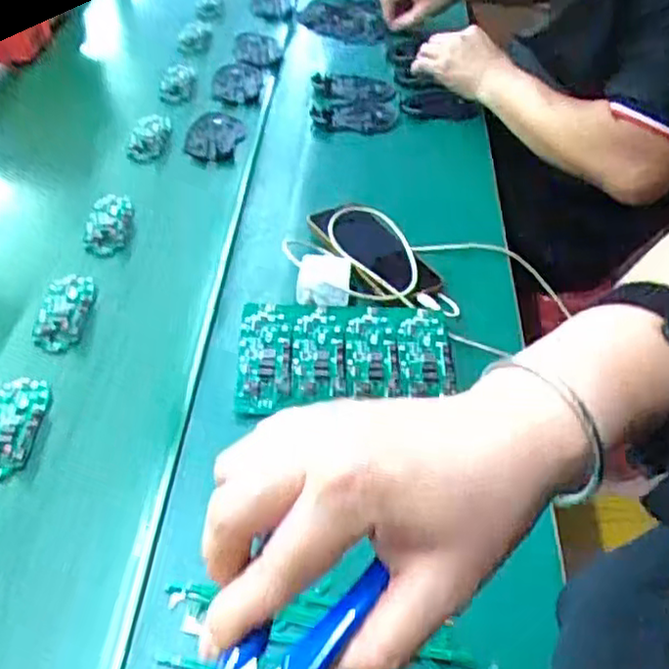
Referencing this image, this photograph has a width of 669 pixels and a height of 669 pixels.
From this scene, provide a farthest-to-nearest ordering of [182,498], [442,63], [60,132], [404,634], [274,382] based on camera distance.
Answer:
[442,63], [60,132], [274,382], [182,498], [404,634]

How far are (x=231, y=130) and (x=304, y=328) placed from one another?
35.0 centimetres

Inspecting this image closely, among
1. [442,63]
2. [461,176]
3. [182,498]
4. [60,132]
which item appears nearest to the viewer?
[182,498]

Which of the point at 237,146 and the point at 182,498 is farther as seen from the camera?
the point at 237,146

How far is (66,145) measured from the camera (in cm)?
81.0

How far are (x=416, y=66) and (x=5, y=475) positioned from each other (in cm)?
70.6

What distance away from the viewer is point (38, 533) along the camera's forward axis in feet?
1.739

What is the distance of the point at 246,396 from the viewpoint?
595 millimetres

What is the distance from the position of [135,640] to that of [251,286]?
0.328 metres

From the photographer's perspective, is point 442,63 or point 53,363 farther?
point 442,63

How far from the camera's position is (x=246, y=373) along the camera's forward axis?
0.607 metres

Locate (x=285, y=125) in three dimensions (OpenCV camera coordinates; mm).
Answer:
(-62, -260, 878)

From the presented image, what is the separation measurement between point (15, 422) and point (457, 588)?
46.0cm

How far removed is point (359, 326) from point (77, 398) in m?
0.256

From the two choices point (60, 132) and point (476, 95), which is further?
point (476, 95)

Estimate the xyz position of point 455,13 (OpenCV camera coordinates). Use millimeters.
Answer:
(183, -487, 1066)

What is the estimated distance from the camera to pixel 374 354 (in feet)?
2.075

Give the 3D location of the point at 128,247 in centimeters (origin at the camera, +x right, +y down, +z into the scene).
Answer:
(-21.3, -9.0, 72.9)

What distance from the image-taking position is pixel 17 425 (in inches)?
22.55

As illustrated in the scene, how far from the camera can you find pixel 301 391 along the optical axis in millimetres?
600

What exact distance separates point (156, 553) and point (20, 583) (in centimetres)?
9.9

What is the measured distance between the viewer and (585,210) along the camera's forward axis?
962mm

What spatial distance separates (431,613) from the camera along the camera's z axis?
22.7 centimetres
